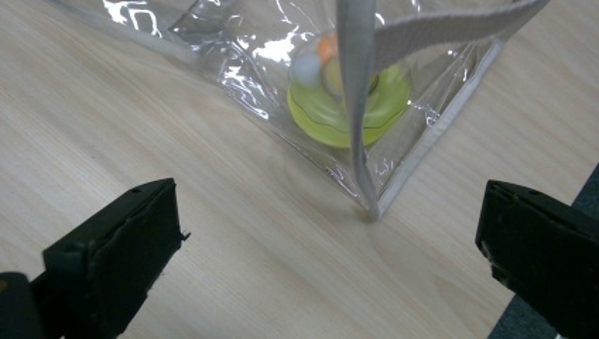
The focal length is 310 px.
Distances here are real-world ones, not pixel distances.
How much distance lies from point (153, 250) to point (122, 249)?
0.012 m

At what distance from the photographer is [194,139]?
9.99 inches

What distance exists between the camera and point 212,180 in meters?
0.249

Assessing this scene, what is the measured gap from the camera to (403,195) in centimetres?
25.2

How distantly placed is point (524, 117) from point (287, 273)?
0.242 m

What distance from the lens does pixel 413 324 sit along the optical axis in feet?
0.777

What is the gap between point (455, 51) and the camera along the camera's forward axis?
0.270 metres

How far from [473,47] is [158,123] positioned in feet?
0.923

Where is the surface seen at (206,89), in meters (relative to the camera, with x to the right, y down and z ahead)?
(-0.078, -0.068, 0.261)

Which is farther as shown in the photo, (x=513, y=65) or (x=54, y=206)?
(x=513, y=65)

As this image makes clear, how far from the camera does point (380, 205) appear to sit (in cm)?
24.6

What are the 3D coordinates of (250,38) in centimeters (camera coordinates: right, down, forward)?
(-4.2, -11.4, 26.8)

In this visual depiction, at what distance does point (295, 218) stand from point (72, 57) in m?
0.236

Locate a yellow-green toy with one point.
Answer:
(319,110)

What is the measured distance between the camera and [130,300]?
0.222ft

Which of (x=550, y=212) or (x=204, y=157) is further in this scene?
(x=204, y=157)

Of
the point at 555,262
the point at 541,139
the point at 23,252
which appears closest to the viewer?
the point at 555,262

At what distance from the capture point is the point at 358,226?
9.72 inches
